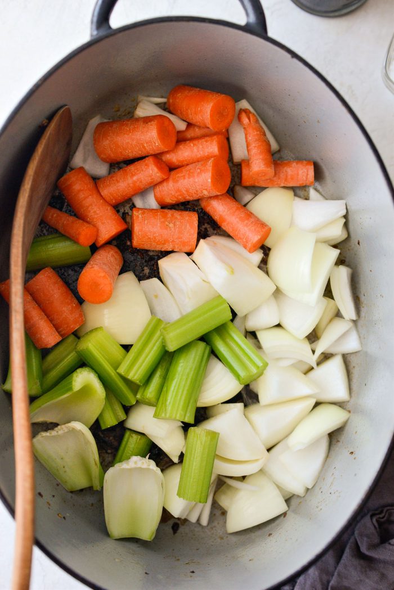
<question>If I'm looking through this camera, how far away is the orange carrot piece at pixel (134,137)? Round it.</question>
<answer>47 cm</answer>
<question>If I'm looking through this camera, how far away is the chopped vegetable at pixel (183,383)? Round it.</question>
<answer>46 cm</answer>
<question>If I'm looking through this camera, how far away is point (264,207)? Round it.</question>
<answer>49 cm</answer>
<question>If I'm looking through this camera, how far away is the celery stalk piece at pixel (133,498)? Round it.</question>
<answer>46 cm</answer>
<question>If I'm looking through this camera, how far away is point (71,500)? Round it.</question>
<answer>47 cm</answer>
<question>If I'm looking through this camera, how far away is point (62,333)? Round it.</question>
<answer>47 cm</answer>
